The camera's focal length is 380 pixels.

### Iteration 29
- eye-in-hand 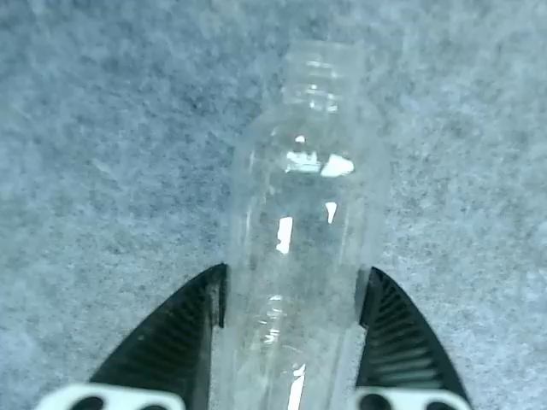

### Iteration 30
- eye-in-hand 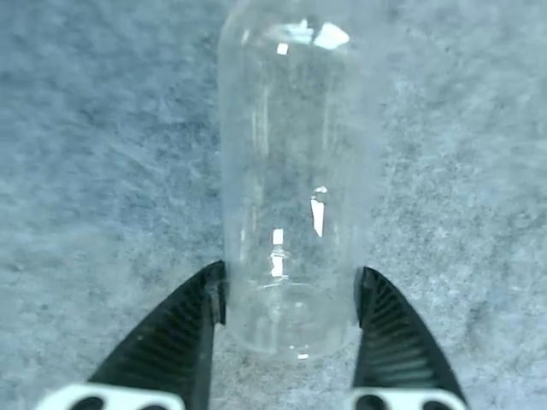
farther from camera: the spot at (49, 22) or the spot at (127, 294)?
the spot at (127, 294)
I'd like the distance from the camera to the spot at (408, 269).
141 mm
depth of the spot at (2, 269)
133 mm
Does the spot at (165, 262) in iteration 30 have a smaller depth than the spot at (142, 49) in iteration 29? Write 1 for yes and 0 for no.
0
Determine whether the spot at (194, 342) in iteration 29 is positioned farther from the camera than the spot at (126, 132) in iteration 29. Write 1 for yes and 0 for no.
0
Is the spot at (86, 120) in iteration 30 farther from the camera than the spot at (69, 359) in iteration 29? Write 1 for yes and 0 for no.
0
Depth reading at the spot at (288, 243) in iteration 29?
123 mm
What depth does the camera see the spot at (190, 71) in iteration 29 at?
111 mm
